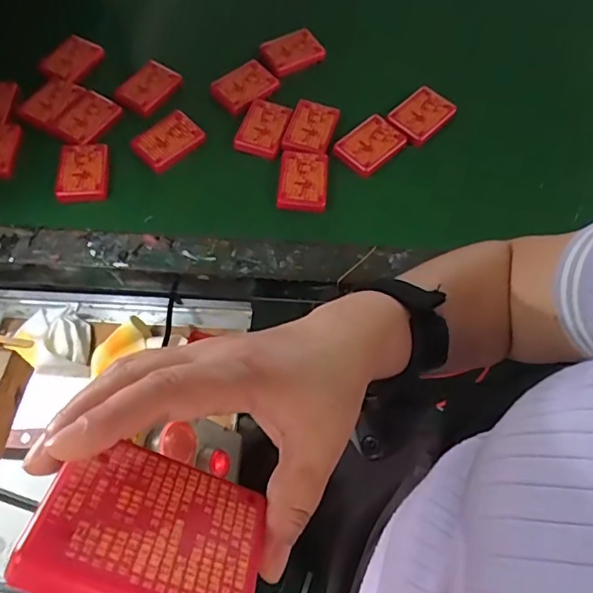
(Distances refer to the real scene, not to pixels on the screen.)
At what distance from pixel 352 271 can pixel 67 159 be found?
365 mm

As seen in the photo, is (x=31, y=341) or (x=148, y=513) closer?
(x=148, y=513)

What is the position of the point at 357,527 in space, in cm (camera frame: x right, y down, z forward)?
(5.3, 19.9, 45.0)

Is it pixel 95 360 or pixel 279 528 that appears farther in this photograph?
pixel 95 360

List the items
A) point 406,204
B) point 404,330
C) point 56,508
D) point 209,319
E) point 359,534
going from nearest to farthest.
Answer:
point 56,508 < point 404,330 < point 359,534 < point 209,319 < point 406,204

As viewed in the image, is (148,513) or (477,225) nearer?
(148,513)

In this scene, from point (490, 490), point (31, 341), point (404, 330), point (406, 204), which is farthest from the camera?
point (406, 204)

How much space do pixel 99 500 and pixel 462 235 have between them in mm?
790

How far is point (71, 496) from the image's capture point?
17.5 centimetres

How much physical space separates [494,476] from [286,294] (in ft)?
1.225

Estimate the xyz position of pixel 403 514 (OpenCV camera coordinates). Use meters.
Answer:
(0.076, 0.155, 0.372)

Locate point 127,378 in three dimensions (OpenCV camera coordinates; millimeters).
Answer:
(-66, 32, 201)

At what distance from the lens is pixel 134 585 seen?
0.163 m

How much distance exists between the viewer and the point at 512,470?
0.719 feet

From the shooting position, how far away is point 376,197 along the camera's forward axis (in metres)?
0.772

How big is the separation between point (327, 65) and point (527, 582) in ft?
2.262

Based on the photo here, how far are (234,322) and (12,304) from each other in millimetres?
284

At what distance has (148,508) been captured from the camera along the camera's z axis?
0.604ft

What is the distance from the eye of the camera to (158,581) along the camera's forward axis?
0.548 ft

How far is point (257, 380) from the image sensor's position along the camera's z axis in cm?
20.7

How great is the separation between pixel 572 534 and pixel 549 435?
4.1cm

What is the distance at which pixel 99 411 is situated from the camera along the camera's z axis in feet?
0.572

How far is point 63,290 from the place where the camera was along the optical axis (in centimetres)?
63.0
